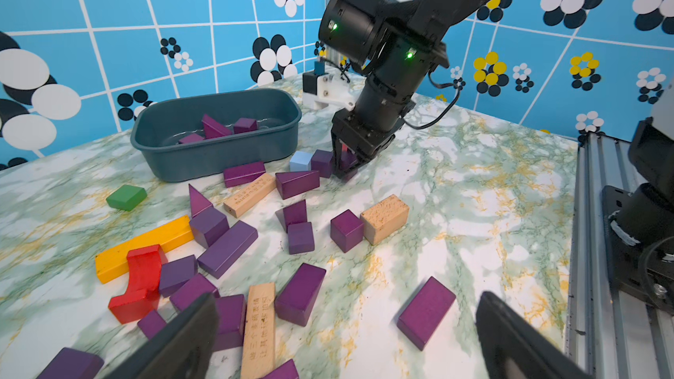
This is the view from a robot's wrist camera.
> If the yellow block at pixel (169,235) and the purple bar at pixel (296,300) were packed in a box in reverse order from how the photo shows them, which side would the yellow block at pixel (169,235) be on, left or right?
right
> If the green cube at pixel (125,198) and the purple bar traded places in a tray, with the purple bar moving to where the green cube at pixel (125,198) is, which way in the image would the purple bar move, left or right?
left
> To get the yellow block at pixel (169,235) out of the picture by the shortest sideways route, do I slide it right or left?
left
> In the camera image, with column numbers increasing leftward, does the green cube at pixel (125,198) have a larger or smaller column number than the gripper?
larger
